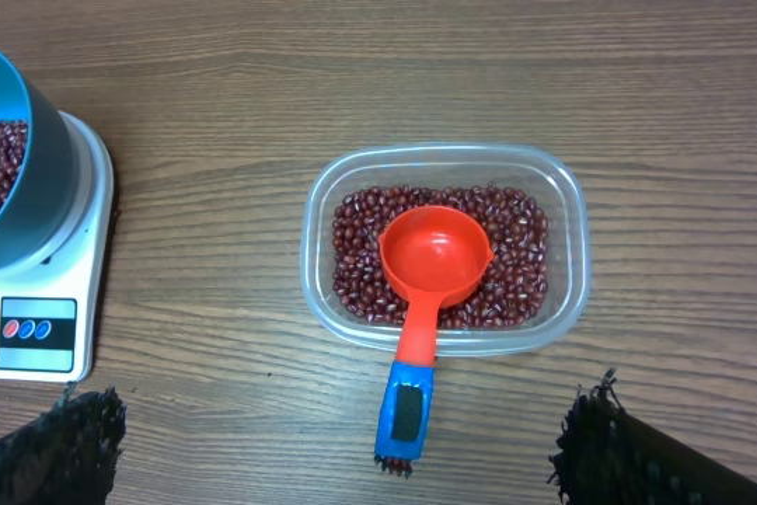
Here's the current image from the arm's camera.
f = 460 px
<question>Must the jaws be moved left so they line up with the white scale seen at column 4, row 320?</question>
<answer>Yes</answer>
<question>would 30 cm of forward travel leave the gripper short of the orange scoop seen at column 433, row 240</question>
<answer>No</answer>
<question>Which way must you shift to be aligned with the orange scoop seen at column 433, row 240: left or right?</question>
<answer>Right!</answer>
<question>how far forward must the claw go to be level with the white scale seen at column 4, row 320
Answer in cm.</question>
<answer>About 22.5 cm, forward only.</answer>
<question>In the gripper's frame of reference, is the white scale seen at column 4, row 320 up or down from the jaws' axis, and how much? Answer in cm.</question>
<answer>In the gripper's own frame, the vertical correction needed to align with the white scale seen at column 4, row 320 is 12.6 cm down.</answer>
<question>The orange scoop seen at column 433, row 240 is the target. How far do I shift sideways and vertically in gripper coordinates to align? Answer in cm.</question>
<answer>The gripper should go 5.4 cm to the right and 4.6 cm down.</answer>
